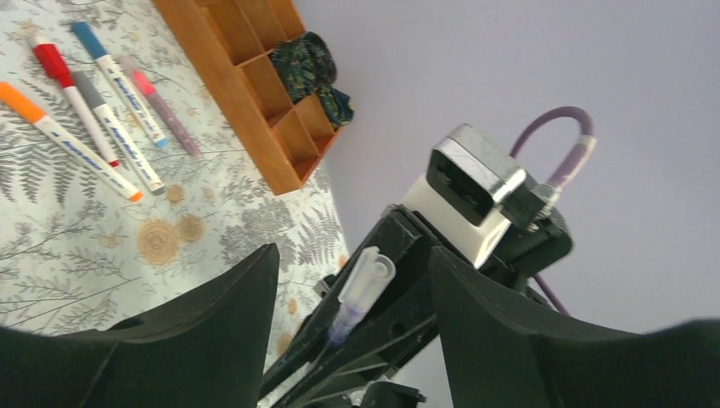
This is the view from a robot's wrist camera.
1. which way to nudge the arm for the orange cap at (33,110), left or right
left
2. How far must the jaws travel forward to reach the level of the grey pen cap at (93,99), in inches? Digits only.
7.6
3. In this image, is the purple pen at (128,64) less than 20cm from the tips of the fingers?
no
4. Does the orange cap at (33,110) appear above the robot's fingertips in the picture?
yes
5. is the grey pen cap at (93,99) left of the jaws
yes
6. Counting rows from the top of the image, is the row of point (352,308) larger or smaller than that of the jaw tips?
larger
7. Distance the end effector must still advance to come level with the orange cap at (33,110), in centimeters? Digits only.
14.8
